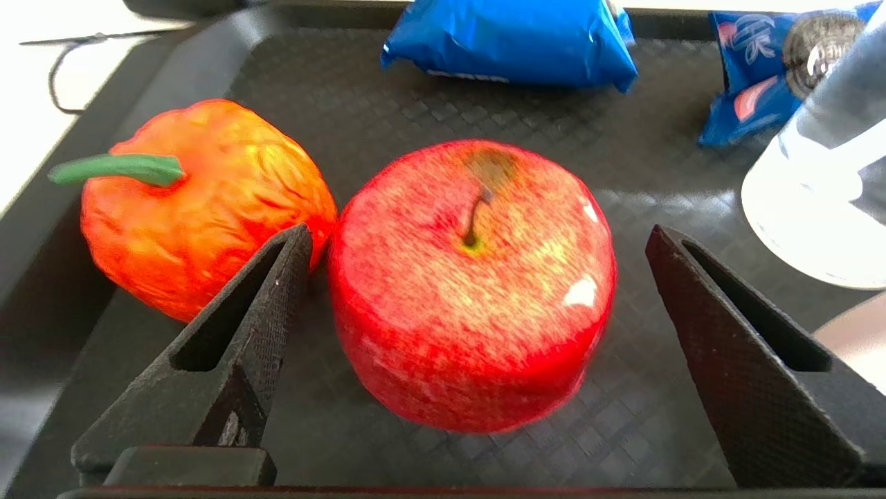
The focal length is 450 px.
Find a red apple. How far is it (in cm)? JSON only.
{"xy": [471, 284], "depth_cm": 10.1}
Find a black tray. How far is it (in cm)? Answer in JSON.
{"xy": [623, 172], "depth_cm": 20.3}
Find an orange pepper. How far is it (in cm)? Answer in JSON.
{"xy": [201, 208], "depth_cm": 14.0}
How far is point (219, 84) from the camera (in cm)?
25.8
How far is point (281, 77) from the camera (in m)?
0.26
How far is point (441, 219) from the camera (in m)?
0.11
